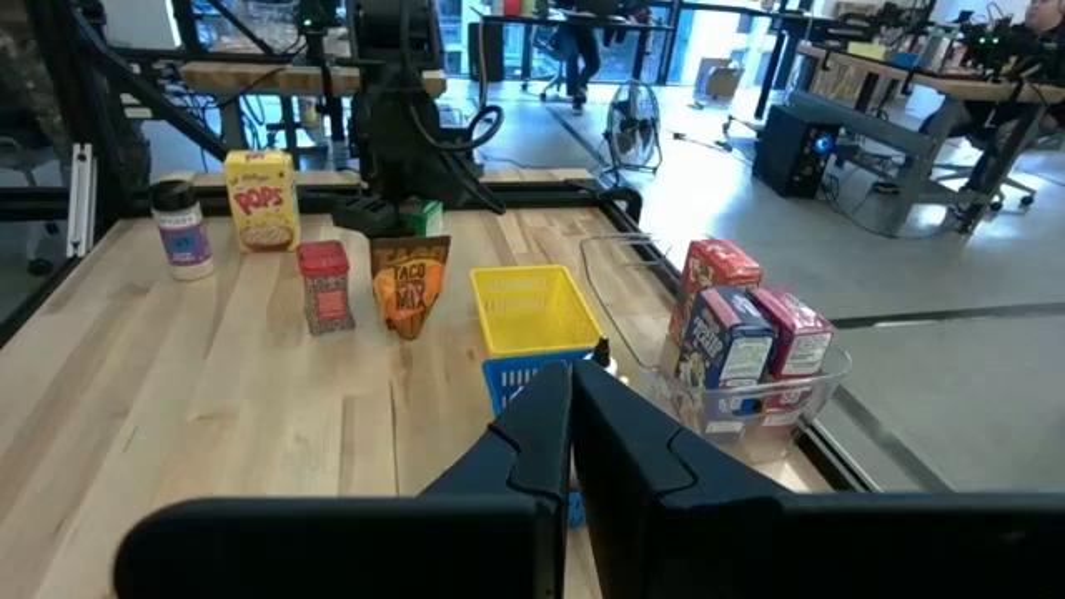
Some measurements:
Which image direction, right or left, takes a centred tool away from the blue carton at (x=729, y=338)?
left
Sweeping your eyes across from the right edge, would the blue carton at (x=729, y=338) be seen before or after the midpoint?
before
